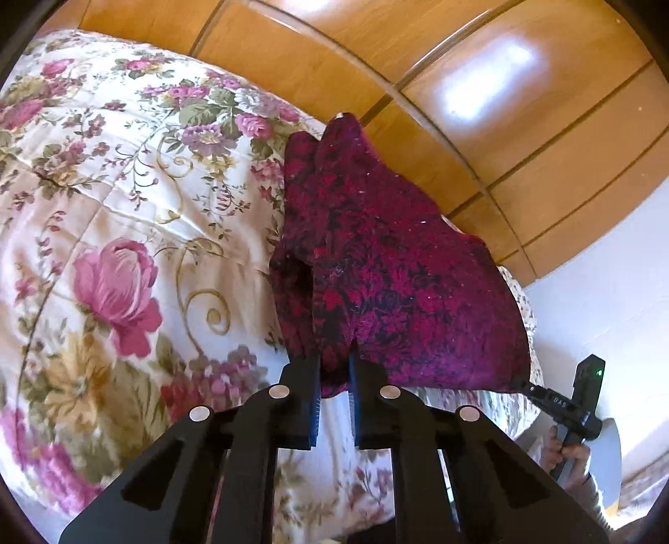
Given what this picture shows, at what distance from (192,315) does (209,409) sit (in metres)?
0.081

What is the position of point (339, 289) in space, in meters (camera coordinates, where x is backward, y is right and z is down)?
(-0.134, 0.002, 0.005)

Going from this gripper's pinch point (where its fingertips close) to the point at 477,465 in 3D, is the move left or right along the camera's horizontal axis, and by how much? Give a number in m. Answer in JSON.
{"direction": "right", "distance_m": 0.036}

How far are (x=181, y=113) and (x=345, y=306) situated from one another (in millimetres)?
270

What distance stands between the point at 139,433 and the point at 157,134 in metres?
0.240

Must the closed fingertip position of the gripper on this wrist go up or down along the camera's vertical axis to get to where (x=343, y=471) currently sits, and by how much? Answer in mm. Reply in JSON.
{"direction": "down", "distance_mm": 92}

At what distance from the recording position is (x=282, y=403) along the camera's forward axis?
0.072 meters

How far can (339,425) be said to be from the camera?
155 millimetres

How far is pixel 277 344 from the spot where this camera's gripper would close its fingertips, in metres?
0.049

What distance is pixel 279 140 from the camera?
0.286 meters

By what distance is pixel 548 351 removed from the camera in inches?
36.17

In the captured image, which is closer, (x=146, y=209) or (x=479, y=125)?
(x=146, y=209)

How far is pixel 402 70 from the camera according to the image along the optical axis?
0.377 metres

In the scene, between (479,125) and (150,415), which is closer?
(150,415)

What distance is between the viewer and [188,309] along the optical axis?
0.133m

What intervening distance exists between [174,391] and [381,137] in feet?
1.920

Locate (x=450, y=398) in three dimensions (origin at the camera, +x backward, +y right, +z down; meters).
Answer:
(-0.264, 0.138, 0.141)

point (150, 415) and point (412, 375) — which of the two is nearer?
point (150, 415)

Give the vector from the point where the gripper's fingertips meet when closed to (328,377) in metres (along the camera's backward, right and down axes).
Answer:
(0.020, -0.002, 0.009)

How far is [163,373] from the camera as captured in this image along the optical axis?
104 mm

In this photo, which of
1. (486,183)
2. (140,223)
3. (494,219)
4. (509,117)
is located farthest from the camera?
(494,219)

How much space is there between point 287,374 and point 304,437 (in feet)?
0.093

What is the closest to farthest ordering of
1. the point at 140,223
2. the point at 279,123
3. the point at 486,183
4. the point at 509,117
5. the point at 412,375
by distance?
the point at 140,223 → the point at 412,375 → the point at 279,123 → the point at 509,117 → the point at 486,183

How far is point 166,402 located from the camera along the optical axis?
97 mm

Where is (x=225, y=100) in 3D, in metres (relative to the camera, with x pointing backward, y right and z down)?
(-0.255, -0.141, -0.232)

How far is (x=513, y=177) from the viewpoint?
1.885ft

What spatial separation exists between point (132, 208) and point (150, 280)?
60 millimetres
